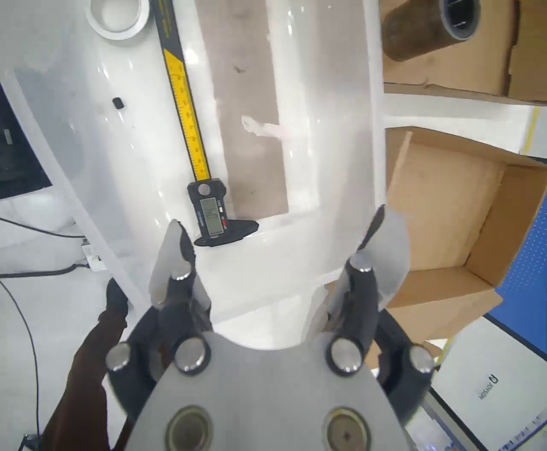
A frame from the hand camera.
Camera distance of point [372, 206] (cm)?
15.8 cm.

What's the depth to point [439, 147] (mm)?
267 mm.

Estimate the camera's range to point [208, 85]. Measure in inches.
7.0 in.

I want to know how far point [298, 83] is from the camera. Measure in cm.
19.7 cm.

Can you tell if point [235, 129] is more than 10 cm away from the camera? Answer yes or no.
Yes.

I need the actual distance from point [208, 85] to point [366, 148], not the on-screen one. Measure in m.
0.147 m.

